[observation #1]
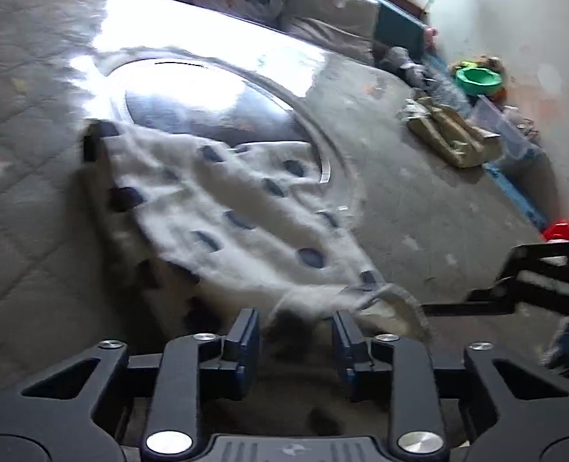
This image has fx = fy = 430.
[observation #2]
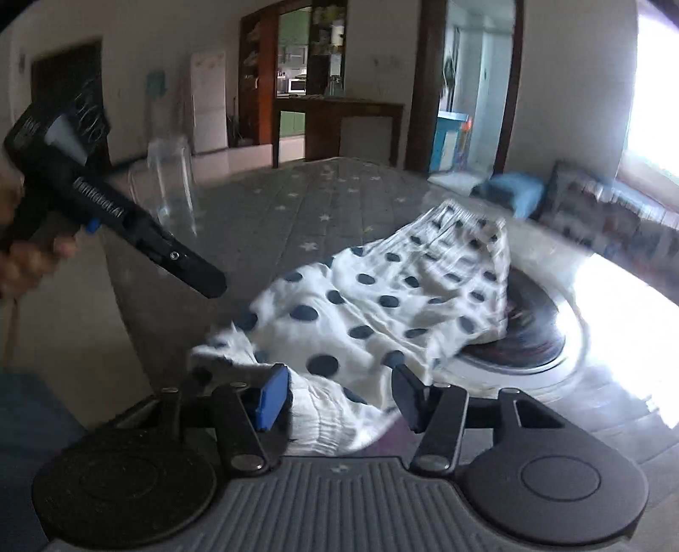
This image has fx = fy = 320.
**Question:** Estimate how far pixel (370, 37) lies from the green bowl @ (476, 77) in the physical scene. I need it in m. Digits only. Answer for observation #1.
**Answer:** 0.688

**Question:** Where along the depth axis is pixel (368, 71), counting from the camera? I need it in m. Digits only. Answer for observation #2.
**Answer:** 2.296

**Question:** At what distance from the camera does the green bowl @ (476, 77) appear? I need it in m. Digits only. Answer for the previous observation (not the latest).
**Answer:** 2.253

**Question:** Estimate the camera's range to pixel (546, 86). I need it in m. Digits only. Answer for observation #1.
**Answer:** 1.997

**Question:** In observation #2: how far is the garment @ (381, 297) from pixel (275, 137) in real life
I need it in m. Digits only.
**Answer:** 2.635

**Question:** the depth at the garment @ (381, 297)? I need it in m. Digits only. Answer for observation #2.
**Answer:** 0.328

